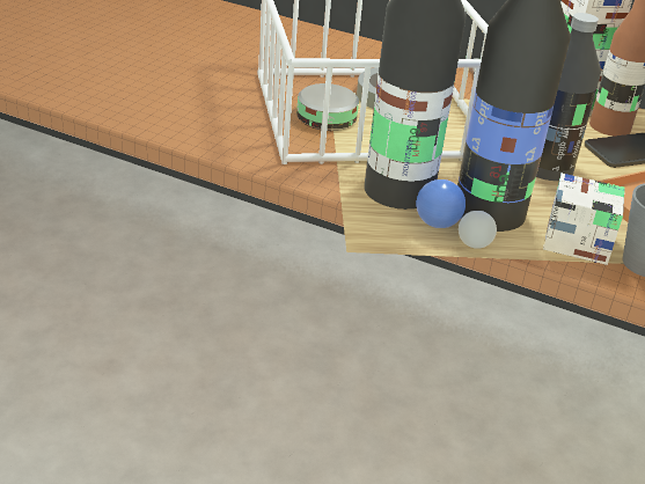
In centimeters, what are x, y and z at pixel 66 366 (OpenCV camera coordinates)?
(-49.5, 24.0, 173.1)

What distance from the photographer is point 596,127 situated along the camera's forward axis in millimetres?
1276

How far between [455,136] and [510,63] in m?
0.307

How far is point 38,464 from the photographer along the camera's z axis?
153.4 centimetres

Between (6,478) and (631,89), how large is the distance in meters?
1.170

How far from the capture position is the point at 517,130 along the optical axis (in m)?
0.964

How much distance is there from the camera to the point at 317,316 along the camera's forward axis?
75.33 inches

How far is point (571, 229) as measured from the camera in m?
0.992

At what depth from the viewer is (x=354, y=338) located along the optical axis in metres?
1.865

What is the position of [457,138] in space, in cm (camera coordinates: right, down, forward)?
(18.8, -14.4, 122.5)

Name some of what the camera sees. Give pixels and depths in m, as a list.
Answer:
- can (338, 107): 1.196 m
- bottle (629, 60): 1.204 m
- box (585, 219): 0.980 m

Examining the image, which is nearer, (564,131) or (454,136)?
(564,131)

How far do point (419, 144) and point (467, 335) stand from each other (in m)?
0.963

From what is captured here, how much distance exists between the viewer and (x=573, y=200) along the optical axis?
38.60 inches

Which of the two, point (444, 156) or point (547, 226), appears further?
point (444, 156)

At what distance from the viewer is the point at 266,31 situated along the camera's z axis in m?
1.239

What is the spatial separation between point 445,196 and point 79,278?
1.174m
